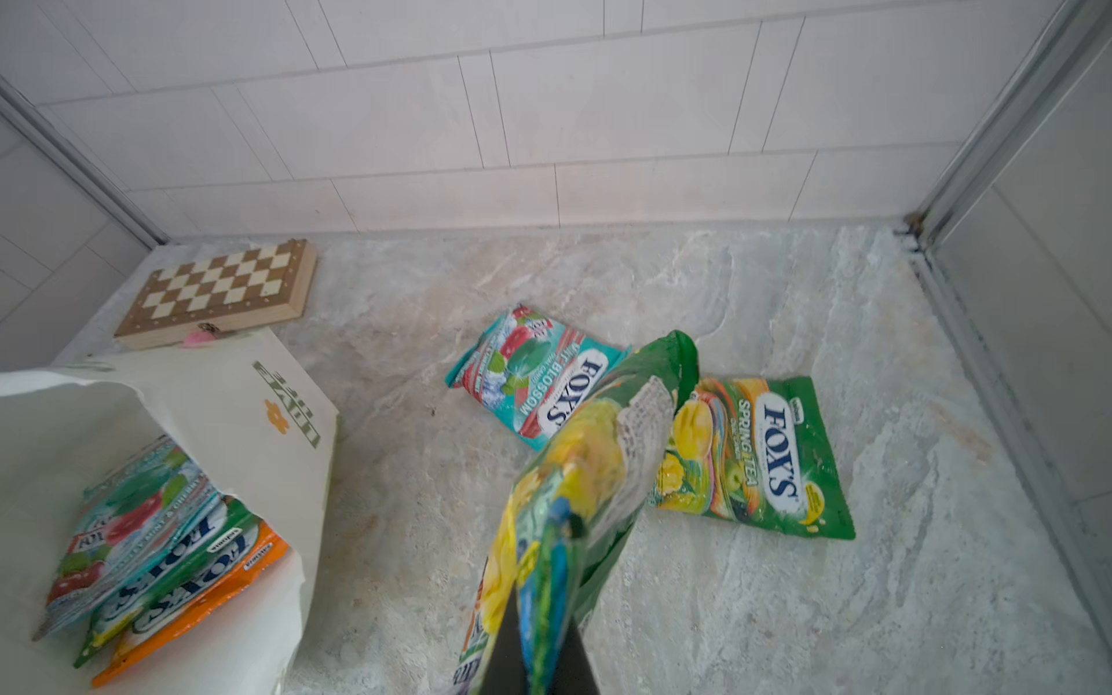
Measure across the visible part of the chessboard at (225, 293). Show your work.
Actual size ≈ 25.0 cm
Edges: (125, 317), (311, 274)
Size in the image = √((311 - 125)² + (317 - 274)²) = 191 px
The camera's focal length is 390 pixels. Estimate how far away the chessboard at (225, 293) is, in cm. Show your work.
Distance = focal length × actual size / size in the image = 390 × 25.0 / 191 = 51.0 cm
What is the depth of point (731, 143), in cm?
45.7
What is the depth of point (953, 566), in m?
0.29
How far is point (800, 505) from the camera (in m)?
0.31
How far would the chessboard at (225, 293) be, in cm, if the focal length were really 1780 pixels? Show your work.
Distance = focal length × actual size / size in the image = 1780 × 25.0 / 191 = 233.0 cm
